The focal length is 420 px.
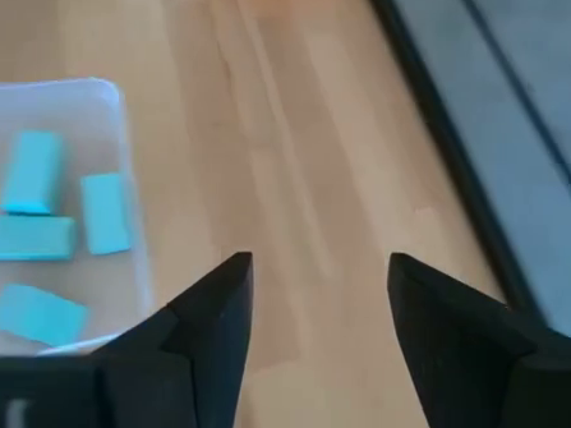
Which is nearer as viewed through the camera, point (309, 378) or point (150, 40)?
point (309, 378)

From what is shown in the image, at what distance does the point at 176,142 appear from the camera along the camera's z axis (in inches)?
14.70

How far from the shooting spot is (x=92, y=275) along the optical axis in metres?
0.314

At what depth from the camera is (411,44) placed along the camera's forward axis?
47.1cm

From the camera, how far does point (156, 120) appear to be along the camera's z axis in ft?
1.238

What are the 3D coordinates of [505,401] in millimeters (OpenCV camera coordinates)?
(32, 28, 61)

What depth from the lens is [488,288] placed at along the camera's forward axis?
0.382 meters

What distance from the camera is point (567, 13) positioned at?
1982 mm

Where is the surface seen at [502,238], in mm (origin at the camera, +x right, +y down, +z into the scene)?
(204, 23, 390)

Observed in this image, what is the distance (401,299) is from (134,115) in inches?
13.41

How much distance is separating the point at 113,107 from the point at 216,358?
0.301m

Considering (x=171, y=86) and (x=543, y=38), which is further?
(x=543, y=38)

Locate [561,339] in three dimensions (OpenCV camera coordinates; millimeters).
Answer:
(42, 19, 64)

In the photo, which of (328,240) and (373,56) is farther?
(373,56)

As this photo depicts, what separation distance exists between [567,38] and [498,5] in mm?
356

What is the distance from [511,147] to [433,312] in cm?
172.9

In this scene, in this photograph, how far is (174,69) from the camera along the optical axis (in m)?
0.403

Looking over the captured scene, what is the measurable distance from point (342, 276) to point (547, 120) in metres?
1.709

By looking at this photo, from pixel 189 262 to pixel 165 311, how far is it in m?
0.269

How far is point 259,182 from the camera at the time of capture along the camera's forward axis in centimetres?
37.6

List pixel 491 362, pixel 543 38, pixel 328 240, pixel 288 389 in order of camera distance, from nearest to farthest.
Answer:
1. pixel 491 362
2. pixel 288 389
3. pixel 328 240
4. pixel 543 38

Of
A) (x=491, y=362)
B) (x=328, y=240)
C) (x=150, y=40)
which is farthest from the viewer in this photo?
(x=150, y=40)

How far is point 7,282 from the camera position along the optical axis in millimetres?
299
